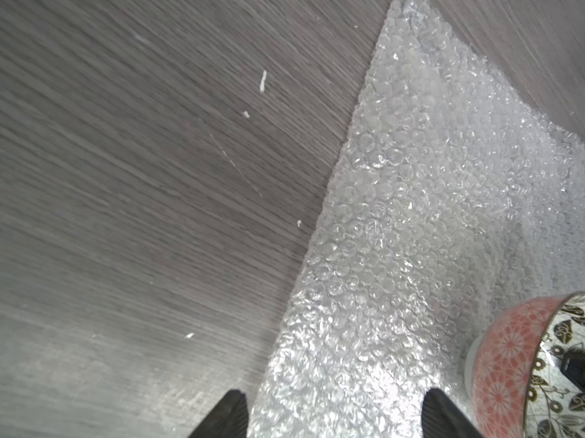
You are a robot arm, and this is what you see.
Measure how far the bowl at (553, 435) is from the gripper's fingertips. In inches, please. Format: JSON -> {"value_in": 8.4}
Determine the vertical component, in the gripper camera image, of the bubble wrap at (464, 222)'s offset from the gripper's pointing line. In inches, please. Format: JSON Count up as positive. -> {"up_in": 0.4}
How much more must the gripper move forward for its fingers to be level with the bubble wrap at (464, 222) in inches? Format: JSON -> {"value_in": 4.9}
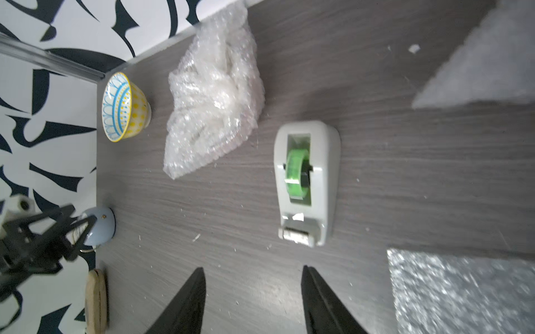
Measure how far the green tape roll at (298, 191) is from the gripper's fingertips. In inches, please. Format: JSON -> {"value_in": 3.6}
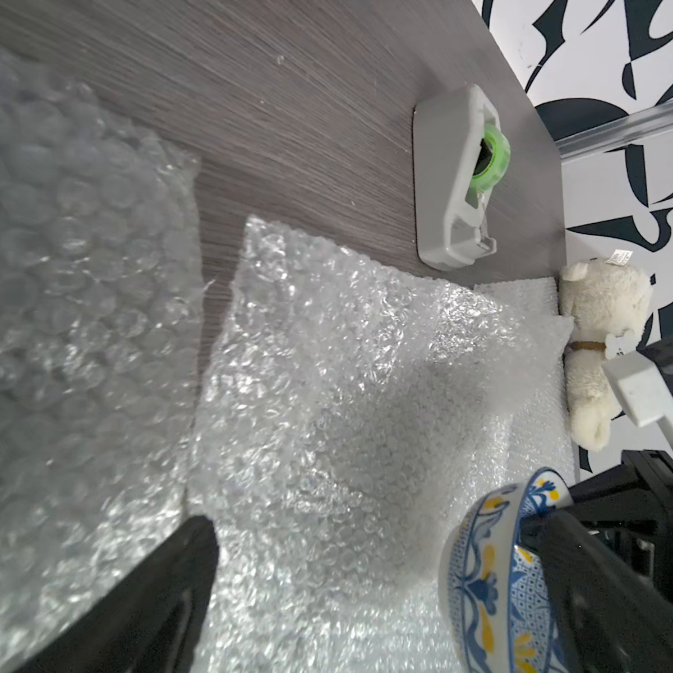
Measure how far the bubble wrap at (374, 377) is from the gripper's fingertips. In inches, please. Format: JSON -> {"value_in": 5.3}
